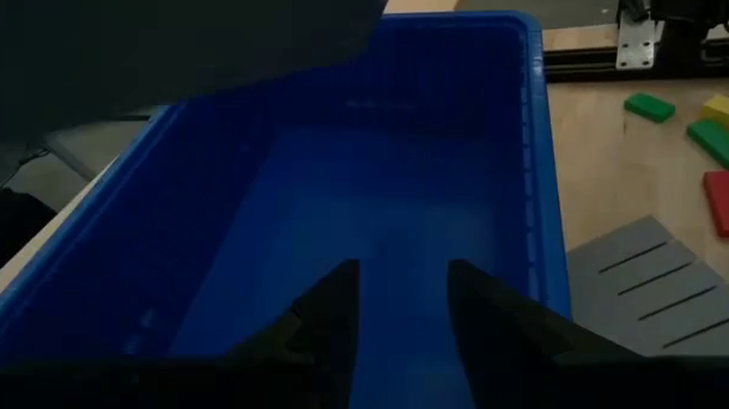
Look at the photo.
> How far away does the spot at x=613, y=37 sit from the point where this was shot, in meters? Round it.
Close to 0.71 meters.
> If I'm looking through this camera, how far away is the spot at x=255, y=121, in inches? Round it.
Around 25 inches.
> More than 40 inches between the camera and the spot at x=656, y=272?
no
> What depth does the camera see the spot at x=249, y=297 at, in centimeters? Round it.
Estimated at 52 centimeters.
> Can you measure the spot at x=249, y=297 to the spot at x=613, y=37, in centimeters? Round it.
78 centimeters or so.
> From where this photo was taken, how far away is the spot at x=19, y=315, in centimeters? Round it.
Estimated at 33 centimeters.
